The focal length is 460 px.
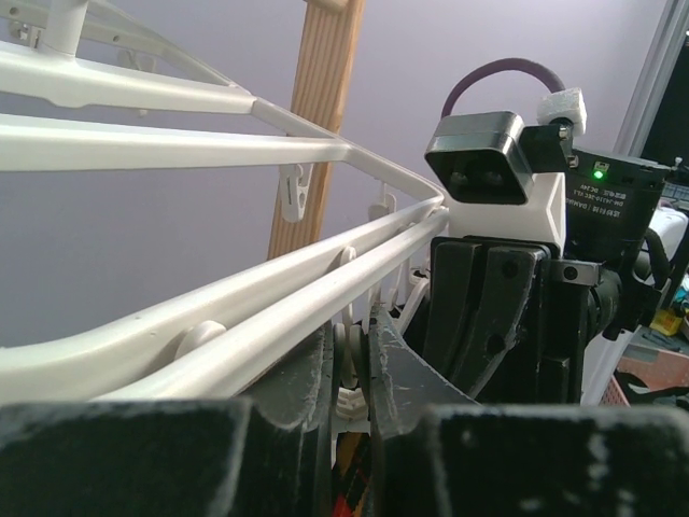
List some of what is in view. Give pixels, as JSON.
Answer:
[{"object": "white hanger", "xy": [116, 145]}]

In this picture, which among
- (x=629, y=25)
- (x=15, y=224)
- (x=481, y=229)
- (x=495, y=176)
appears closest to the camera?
(x=495, y=176)

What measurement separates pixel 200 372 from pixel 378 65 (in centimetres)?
62.7

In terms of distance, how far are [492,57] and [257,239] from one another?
434 millimetres

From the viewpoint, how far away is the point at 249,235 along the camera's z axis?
0.678 metres

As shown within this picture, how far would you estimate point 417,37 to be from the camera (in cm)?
63.2

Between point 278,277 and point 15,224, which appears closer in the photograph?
point 278,277

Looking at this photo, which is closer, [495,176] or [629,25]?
[495,176]

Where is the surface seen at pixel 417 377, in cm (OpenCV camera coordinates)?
(1.4, 2.2, 8.7)

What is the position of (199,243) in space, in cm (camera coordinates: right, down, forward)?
(-20.6, -2.1, 66.6)

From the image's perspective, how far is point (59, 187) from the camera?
599 mm

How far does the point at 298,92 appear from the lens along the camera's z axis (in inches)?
16.36

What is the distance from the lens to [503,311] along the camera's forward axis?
19.8 cm

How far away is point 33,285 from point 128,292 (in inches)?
4.62

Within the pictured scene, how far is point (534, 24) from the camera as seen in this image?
2.176 ft

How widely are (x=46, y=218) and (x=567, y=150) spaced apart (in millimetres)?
632

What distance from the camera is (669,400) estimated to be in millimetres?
884

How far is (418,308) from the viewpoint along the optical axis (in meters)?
0.244
